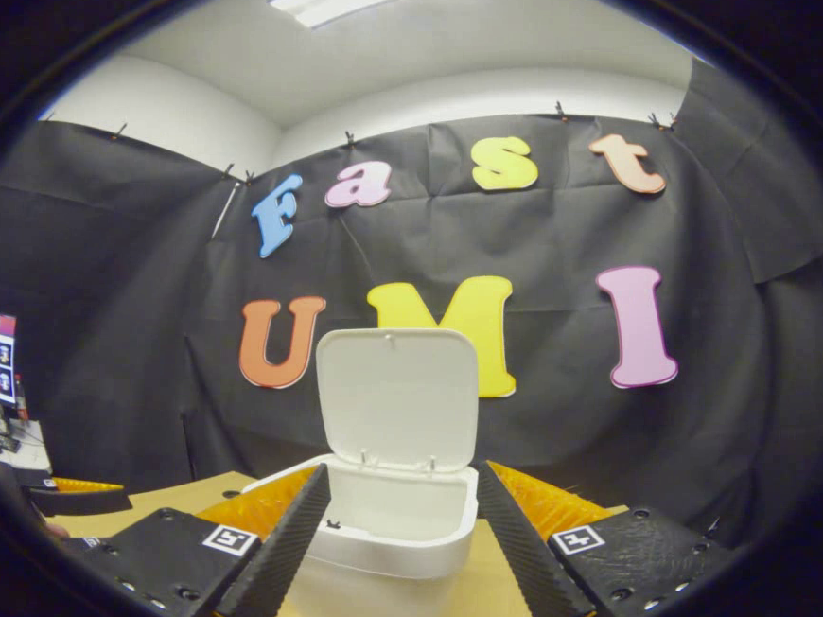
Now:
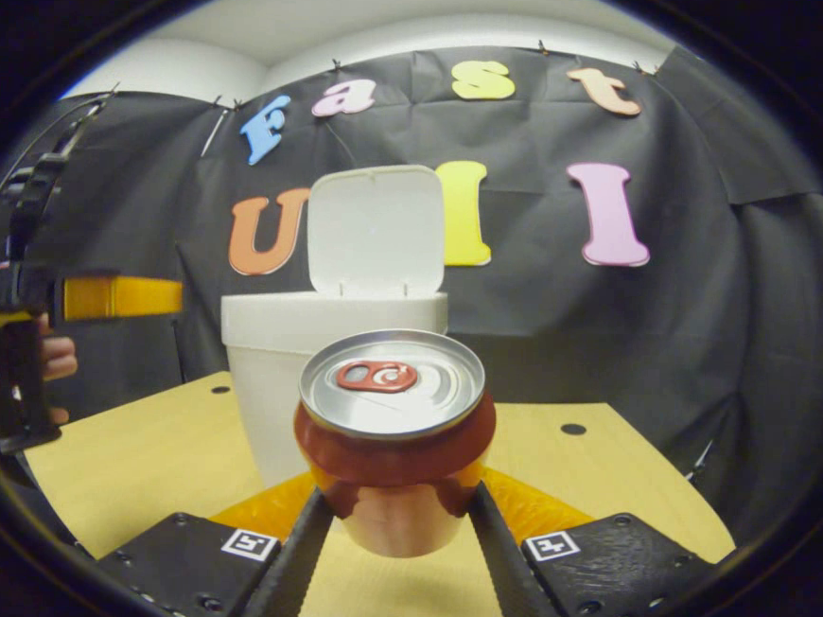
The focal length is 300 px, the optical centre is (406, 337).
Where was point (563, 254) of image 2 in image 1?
[591, 379]
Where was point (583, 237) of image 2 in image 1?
[612, 359]
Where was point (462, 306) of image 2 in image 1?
[485, 441]
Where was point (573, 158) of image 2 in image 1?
[602, 262]
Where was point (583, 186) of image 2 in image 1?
[613, 299]
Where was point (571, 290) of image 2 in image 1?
[597, 417]
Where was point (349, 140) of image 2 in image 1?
[364, 242]
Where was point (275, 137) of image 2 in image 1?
[287, 228]
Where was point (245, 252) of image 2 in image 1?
[256, 360]
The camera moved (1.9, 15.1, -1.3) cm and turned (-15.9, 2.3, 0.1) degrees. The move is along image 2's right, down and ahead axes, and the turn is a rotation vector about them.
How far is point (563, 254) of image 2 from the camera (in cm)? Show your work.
In image 1: (591, 379)
Lens distortion: too large to triangulate
Depth by eye ≈ 57.1 cm
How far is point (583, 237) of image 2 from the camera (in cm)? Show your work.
In image 1: (612, 359)
Lens distortion: too large to triangulate
Depth by eye ≈ 54.5 cm
